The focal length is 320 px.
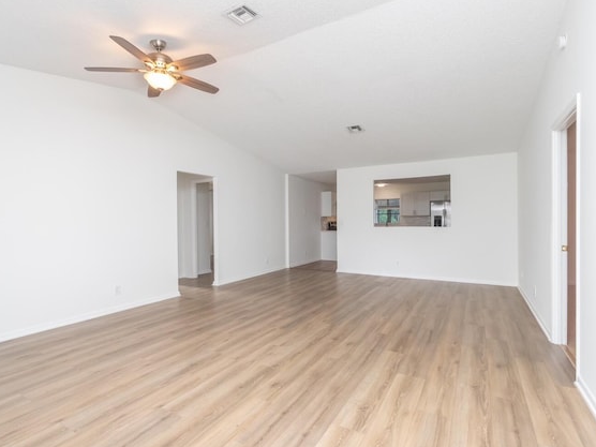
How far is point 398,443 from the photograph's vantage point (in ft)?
5.68

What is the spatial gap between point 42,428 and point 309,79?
13.1 feet

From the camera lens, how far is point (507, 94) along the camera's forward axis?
12.9 feet

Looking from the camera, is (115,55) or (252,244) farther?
(252,244)

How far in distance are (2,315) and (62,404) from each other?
193cm

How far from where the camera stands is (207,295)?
5355 millimetres

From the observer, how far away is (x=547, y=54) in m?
3.13

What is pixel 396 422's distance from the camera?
1.91 metres

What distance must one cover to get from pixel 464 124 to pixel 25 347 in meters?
6.08

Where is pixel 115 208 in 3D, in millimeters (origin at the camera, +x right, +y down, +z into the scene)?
(-2518, -208, 4397)

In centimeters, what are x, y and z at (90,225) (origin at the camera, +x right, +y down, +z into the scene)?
(-267, 3, 411)

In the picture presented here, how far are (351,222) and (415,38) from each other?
4.79 metres

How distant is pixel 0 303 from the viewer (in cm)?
332

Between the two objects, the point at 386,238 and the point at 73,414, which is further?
the point at 386,238

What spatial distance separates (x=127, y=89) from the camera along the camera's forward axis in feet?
14.8

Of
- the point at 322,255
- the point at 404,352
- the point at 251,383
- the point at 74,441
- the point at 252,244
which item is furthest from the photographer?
the point at 322,255

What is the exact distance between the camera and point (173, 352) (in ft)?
9.86

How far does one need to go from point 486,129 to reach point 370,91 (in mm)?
2121

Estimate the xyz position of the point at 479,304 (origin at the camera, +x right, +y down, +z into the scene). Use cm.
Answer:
(260, 116, 459)

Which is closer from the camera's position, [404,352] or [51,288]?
[404,352]

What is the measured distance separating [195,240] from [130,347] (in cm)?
397

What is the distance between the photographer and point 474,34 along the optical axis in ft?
9.76

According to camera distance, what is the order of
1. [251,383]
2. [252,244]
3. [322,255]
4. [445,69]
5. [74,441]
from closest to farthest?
[74,441], [251,383], [445,69], [252,244], [322,255]
